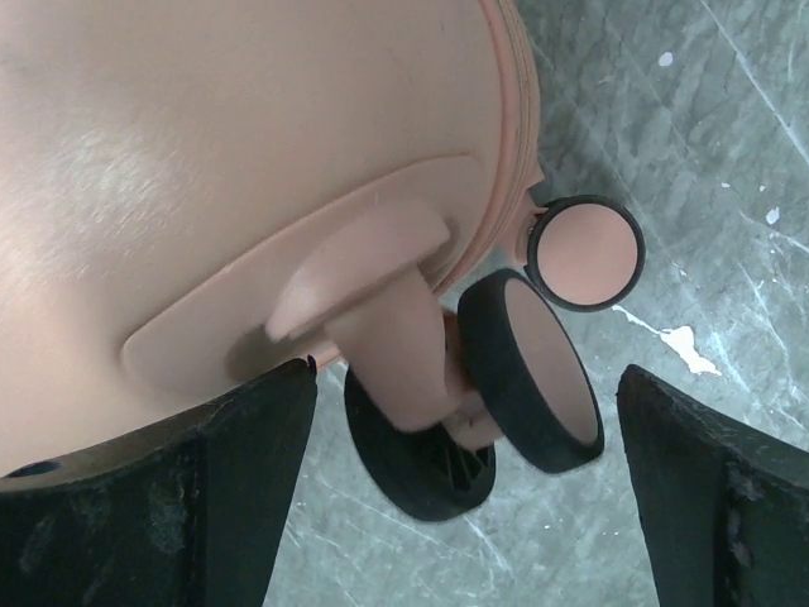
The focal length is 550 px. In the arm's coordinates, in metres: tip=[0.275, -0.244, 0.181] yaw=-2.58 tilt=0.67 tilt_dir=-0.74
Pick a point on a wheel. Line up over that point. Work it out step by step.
Wheel: pixel (520, 354)
Where the gripper would land: (464, 370)
Gap right in the picture ≈ 0.018 m
Gap up in the picture ≈ 0.014 m
Picture right, in the arm's axes = (cos(yaw), sin(yaw)) = (cos(-2.58), sin(-2.58)) = (-0.846, -0.533)
Picture up, in the arm's axes = (-sin(yaw), cos(yaw)) = (0.533, -0.846)
Move = gap right × picture right + gap up × picture up = 0.018 × (-0.846, -0.533) + 0.014 × (0.533, -0.846) = (-0.008, -0.021) m
New position = tip + move = (0.275, -0.244) + (-0.008, -0.021) = (0.267, -0.265) m
Length of the move = √((-0.008)² + (-0.021)²) = 0.022 m
Lined up before the move (within 0.02 m)? 0.022 ≥ 0.02, so no
